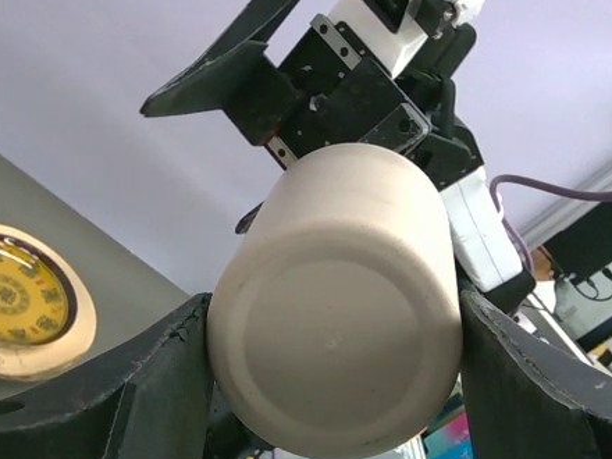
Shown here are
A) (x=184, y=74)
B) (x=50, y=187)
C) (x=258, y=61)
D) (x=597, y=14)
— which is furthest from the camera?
(x=50, y=187)

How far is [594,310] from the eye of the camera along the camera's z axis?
420.0 cm

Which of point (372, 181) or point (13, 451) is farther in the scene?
point (372, 181)

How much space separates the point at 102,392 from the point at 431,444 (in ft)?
9.157

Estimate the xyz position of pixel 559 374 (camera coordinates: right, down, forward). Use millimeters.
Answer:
(41, 23, 85)

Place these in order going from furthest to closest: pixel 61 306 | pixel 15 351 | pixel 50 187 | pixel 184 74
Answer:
pixel 50 187
pixel 61 306
pixel 15 351
pixel 184 74

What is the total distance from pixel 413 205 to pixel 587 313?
4693mm

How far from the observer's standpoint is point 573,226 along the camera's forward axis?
0.995m

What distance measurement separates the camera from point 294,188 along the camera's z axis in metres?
0.145

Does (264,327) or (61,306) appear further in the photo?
(61,306)

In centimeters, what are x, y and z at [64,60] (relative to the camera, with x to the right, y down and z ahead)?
(-34.3, -24.0, 78.8)

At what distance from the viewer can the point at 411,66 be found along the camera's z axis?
386mm

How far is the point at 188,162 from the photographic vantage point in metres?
0.865

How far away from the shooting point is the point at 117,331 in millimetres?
743

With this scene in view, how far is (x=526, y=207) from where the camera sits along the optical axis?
0.911 meters

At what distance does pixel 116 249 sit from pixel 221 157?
218 millimetres

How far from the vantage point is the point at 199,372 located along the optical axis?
125mm

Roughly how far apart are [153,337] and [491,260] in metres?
0.494

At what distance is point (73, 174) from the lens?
2.829ft

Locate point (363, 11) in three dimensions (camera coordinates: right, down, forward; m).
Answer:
(0.036, -0.134, 0.333)

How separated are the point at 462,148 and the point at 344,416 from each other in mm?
342

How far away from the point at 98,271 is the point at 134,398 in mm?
758

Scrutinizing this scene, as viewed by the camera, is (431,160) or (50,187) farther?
(50,187)
